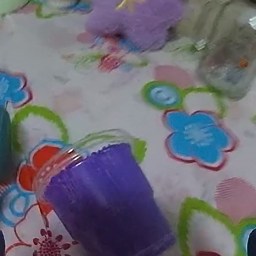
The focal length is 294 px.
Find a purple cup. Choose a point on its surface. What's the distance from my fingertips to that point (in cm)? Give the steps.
Where the fingertips would meet: at (127, 224), depth ~ 12.9 cm
Purple cup: at (109, 204), depth ~ 16.6 cm
Ahead = object depth - fingertip depth = 16.6 - 12.9 = 3.7 cm
Right of the fingertips ~ -1.0 cm
Down from the fingertips ~ -0.1 cm
Total distance = sqrt(ahead**2 + right**2 + down**2) = sqrt(3.7**2 + (-1.0)**2 + (-0.1)**2) = 3.8 cm
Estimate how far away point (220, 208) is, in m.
0.247
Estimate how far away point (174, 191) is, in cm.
25.1
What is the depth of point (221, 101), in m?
0.360
